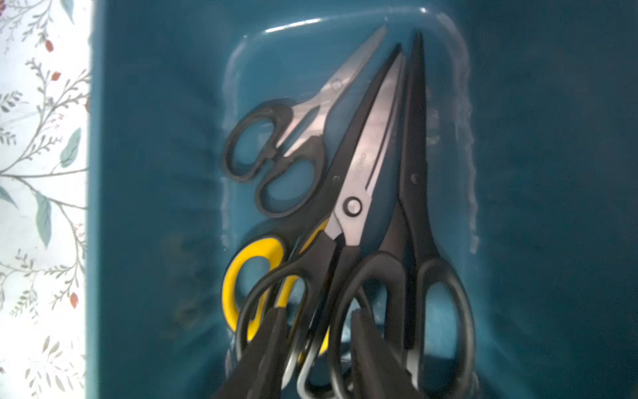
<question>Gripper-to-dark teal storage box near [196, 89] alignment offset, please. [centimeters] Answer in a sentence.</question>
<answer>To point right at the dark teal storage box near [196, 89], I need to shift 7.0 cm left and 8.2 cm up.</answer>
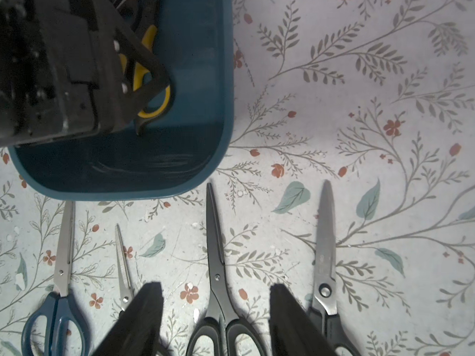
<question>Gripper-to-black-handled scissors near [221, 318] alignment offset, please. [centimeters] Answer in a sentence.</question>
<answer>To point right at the black-handled scissors near [221, 318], I need to shift 0.7 cm right and 11.7 cm down.</answer>
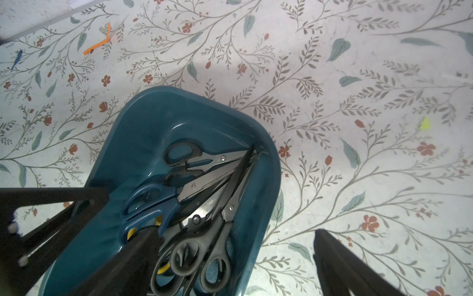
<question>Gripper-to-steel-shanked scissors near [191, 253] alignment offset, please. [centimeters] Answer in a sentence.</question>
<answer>To point right at the steel-shanked scissors near [191, 253], I need to shift 4.9 cm left and 9.4 cm down.</answer>
